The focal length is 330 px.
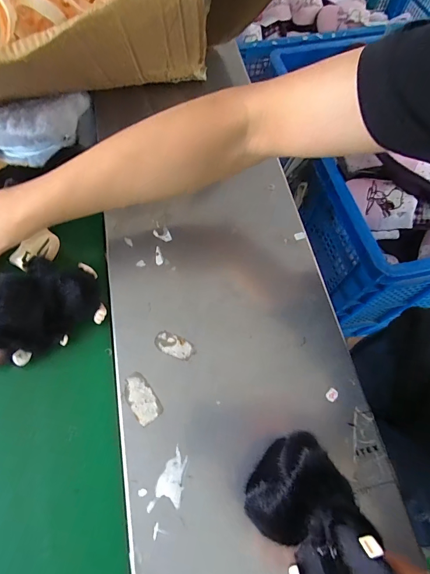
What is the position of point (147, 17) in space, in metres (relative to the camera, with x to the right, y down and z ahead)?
(-0.074, -0.284, 0.357)

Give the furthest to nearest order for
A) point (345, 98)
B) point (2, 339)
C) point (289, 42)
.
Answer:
point (289, 42), point (2, 339), point (345, 98)

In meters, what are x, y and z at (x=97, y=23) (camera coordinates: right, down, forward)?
(-0.118, -0.258, 0.328)

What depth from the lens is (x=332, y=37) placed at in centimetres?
89.8

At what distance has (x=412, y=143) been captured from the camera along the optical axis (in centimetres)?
24.4

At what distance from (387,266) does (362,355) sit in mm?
212

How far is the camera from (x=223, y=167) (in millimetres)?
323

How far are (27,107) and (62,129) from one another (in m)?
0.060

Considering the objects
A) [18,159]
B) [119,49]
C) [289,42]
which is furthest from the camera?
[289,42]

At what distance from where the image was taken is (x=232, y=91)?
0.982ft

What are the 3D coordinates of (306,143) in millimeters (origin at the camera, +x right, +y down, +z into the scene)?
(74, -117, 284)

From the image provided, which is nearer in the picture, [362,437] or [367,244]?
[362,437]

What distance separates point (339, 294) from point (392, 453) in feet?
1.393

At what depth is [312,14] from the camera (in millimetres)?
1130

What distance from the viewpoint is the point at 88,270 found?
37.1 centimetres

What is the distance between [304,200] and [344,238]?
0.406 feet

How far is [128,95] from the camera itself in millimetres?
498

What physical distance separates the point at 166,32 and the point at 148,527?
525 millimetres

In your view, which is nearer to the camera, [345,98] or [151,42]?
[345,98]

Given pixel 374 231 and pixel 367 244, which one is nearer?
pixel 367 244

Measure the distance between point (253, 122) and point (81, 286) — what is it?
9.27 inches

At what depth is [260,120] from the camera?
0.290 metres

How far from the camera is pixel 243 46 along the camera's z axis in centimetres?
89.1
